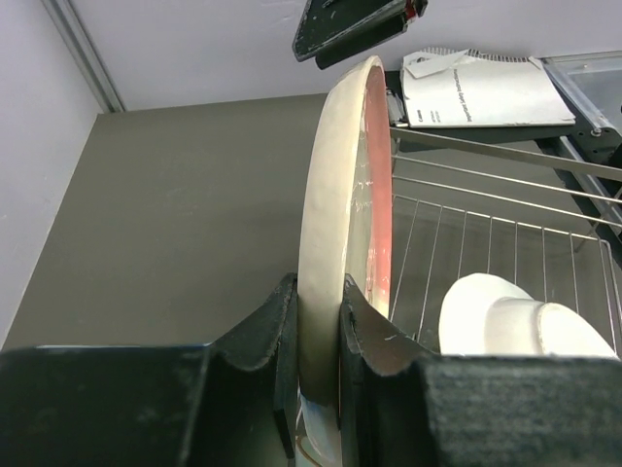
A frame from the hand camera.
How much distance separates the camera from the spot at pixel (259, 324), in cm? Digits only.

9.3

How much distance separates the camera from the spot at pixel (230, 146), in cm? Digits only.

59.1

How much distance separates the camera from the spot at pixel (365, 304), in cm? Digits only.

10.8

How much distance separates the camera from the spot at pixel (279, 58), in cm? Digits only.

65.8

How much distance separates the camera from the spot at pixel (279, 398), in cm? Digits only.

6.7

